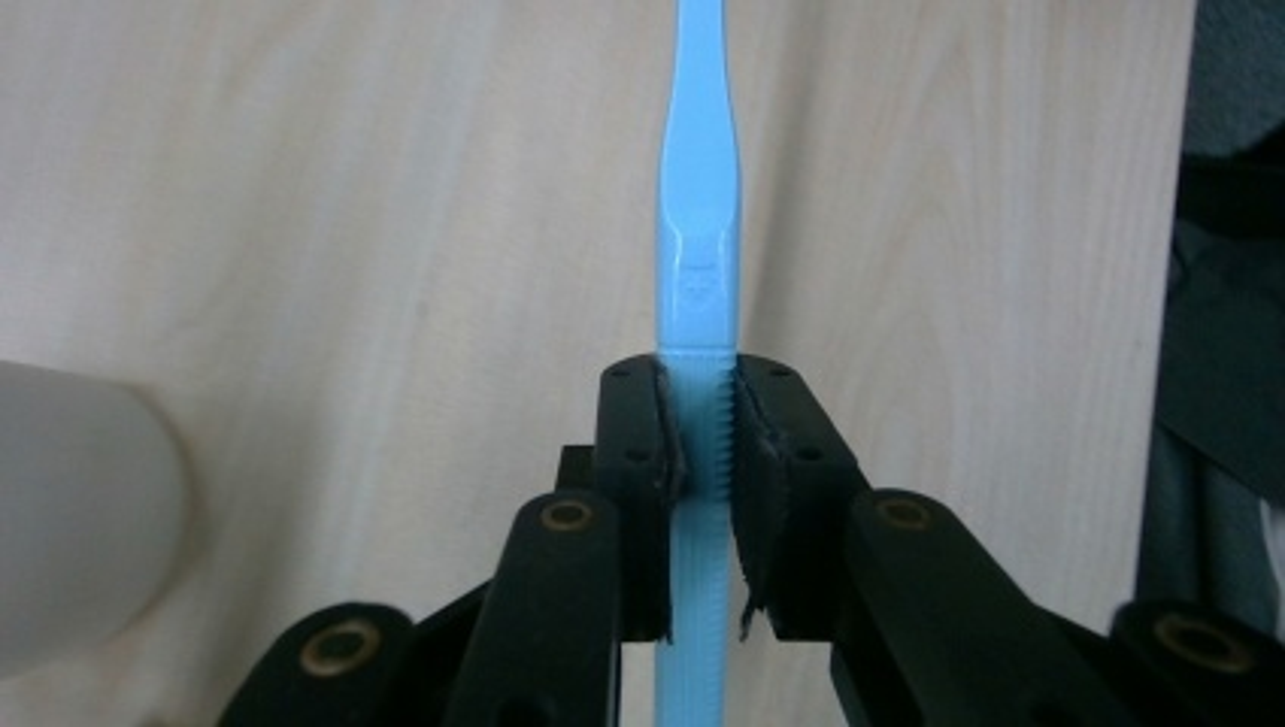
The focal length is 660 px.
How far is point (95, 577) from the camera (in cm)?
14.2
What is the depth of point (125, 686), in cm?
16.4
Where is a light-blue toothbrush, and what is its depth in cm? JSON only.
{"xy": [698, 201], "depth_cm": 8.6}
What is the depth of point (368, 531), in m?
0.17
